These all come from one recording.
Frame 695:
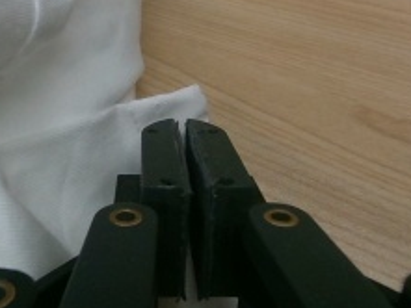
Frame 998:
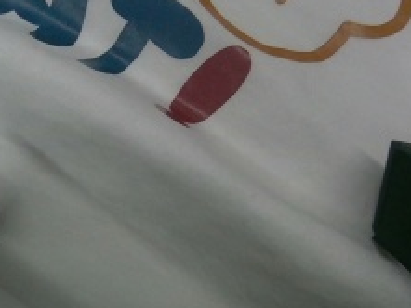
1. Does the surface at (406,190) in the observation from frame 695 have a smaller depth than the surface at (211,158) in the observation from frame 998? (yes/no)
no
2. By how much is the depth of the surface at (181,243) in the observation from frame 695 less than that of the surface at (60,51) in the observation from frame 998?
3 centimetres
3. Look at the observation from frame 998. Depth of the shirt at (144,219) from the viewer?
8 centimetres
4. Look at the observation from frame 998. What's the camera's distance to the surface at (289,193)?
10 centimetres
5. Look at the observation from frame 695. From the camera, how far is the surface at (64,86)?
11 centimetres
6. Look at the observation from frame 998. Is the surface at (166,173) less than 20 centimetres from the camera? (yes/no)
yes
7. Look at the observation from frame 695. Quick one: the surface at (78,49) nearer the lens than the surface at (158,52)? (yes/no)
yes
